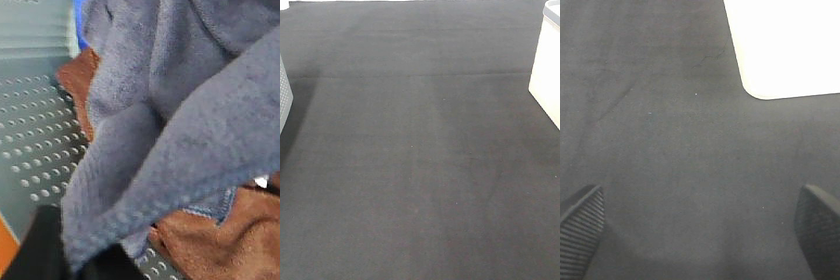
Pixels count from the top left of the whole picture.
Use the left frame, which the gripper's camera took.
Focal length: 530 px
### What is the depth value of the grey perforated basket located at [11, 29], in mm?
400 mm

### Guess how far the spot at [267, 256] is from the lens. Give it in mm.
334 mm

### what depth is the grey-lavender towel located at [238, 29] at
Give it in mm.
287 mm

